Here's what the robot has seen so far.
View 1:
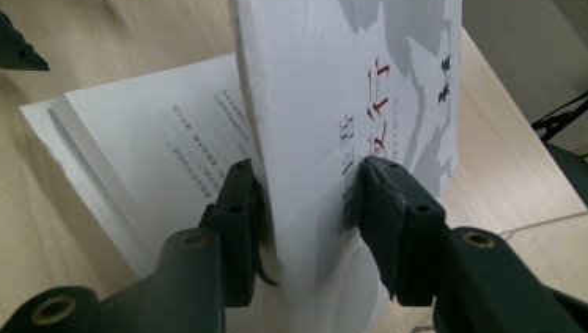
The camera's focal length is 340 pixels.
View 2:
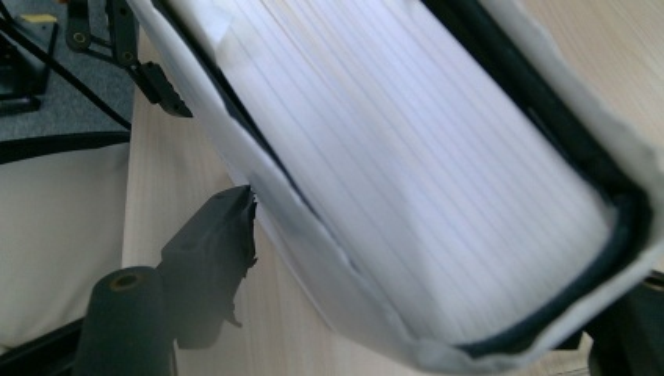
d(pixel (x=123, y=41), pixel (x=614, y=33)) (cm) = 44.2
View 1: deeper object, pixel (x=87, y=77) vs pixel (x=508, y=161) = pixel (x=508, y=161)
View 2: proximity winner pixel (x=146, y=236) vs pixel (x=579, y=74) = pixel (x=146, y=236)
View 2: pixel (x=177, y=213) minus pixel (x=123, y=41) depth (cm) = 6.9
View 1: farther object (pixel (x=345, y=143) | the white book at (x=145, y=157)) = white book at (x=145, y=157)
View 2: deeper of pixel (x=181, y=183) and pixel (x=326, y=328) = pixel (x=181, y=183)
